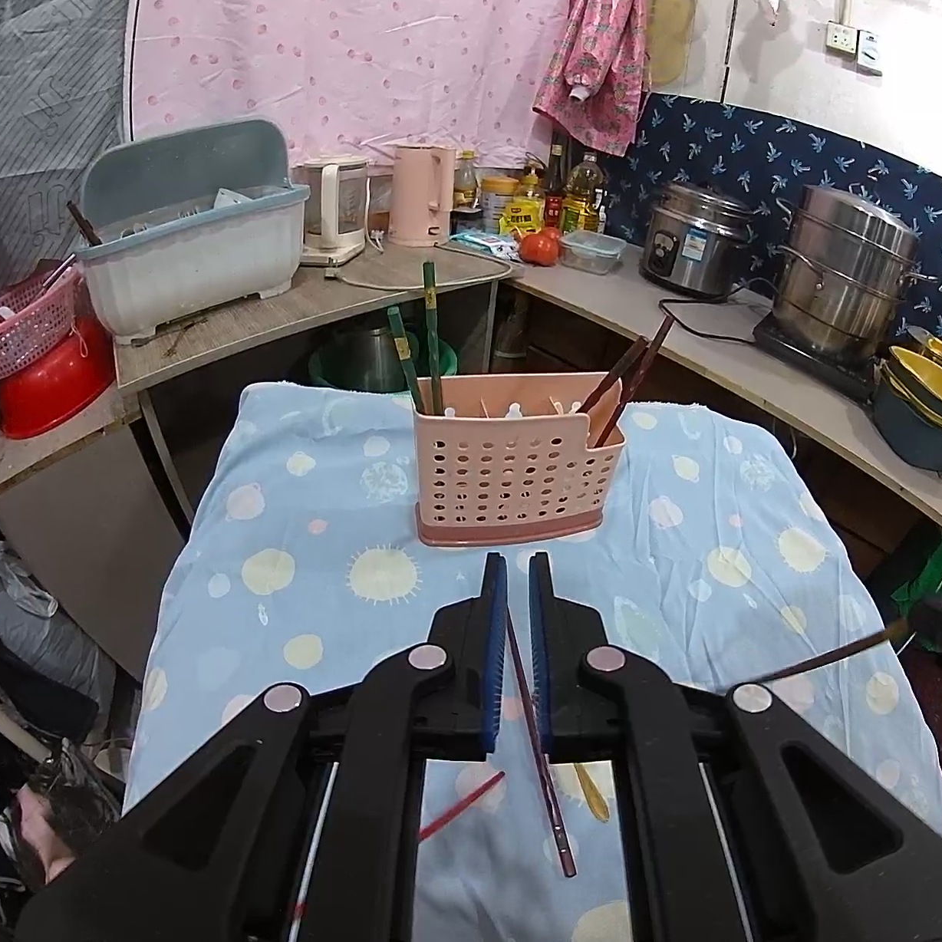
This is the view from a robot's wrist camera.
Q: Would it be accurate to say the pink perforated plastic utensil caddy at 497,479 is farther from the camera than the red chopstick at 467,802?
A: yes
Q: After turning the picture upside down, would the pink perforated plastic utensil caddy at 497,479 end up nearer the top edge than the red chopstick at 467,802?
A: no
